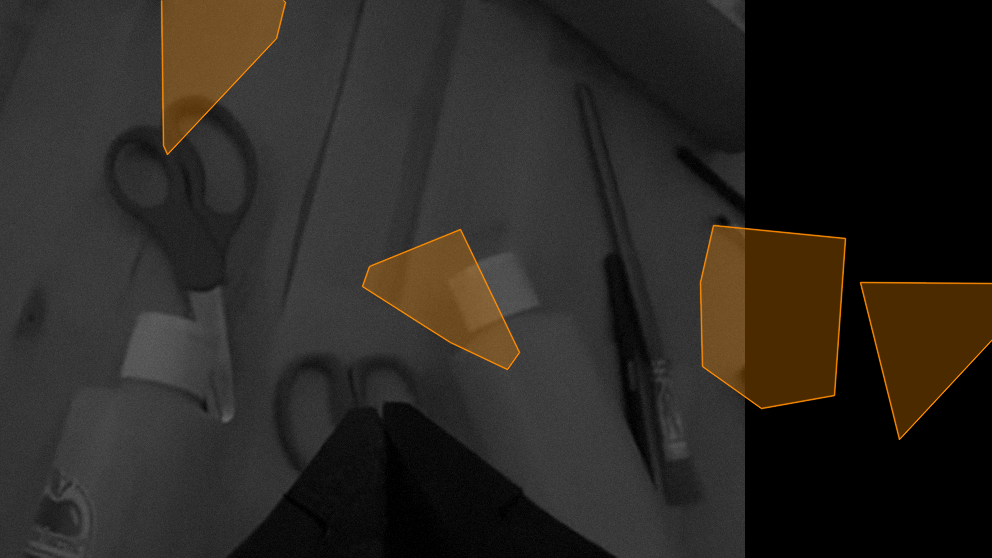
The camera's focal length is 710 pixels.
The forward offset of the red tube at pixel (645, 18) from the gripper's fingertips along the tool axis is 22.8 centimetres.
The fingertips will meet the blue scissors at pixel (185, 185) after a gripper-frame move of 5.7 centimetres to the left, 0.9 centimetres up and 16.8 centimetres forward.
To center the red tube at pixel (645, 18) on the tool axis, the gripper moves 13.1 centimetres to the right and 6.9 centimetres up.
